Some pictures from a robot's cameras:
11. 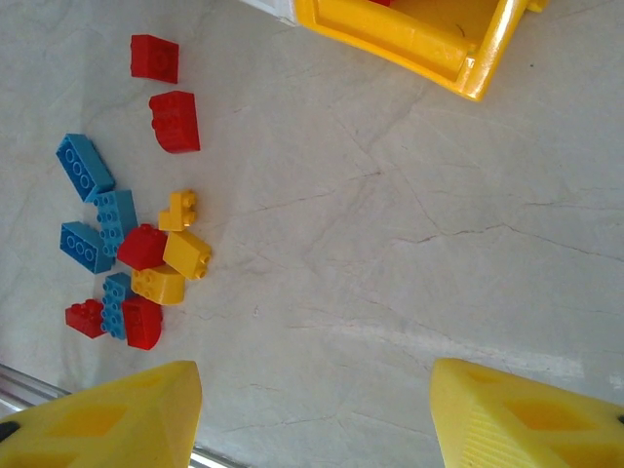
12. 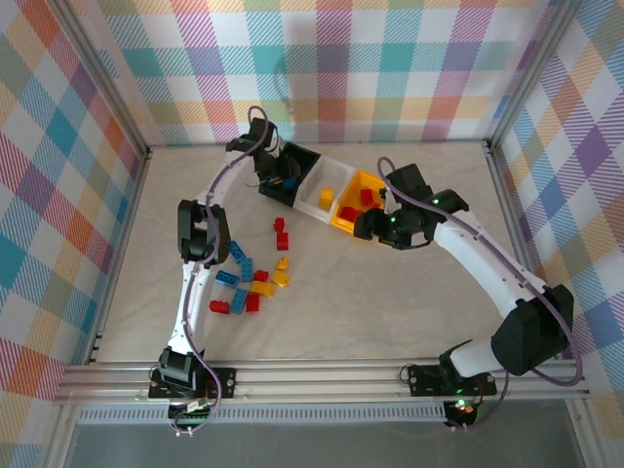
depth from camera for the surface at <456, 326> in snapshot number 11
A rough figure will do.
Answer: 25 centimeters from the camera.
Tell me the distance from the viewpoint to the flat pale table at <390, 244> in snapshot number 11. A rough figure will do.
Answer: Roughly 26 centimeters.
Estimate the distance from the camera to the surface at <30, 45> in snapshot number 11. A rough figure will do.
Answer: I'd estimate 42 centimeters.
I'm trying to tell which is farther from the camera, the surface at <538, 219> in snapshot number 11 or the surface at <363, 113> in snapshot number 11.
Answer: That would be the surface at <363, 113> in snapshot number 11.
